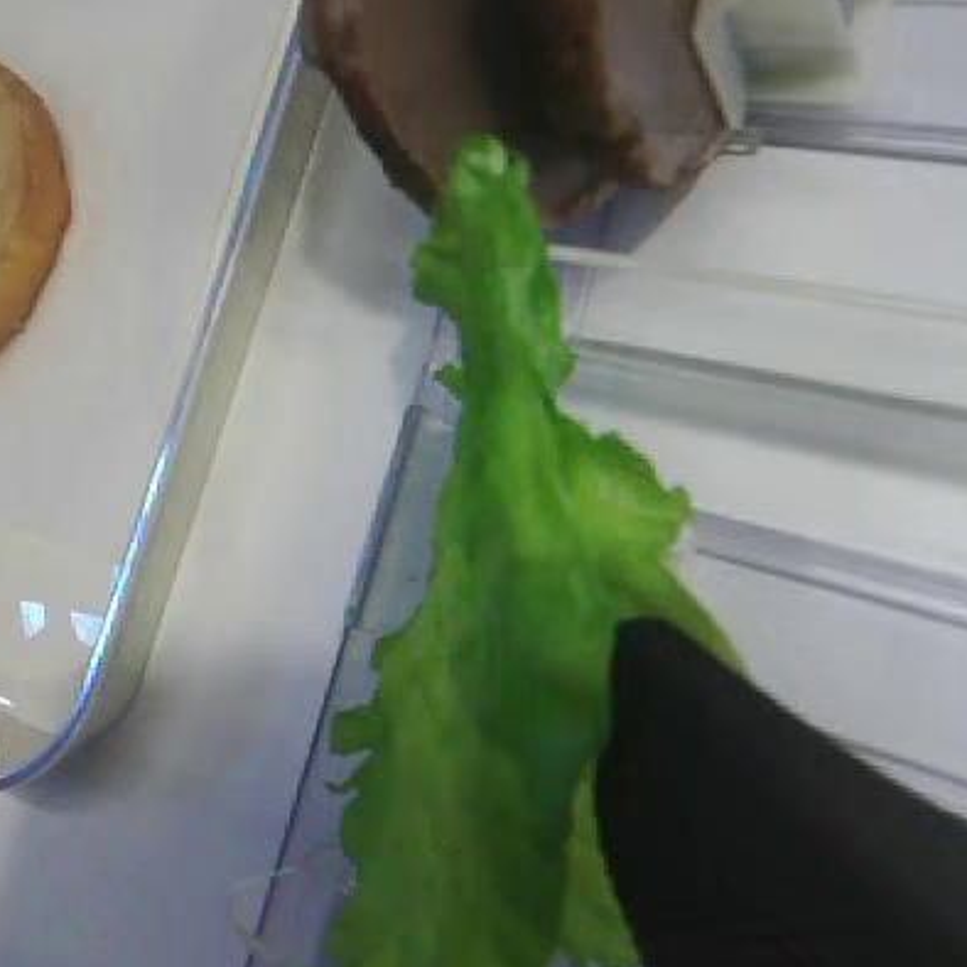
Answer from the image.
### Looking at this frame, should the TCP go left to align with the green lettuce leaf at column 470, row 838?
No.

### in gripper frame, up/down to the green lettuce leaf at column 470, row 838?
Down 2.3 centimetres.

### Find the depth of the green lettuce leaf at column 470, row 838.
Approx. 13.3 centimetres.

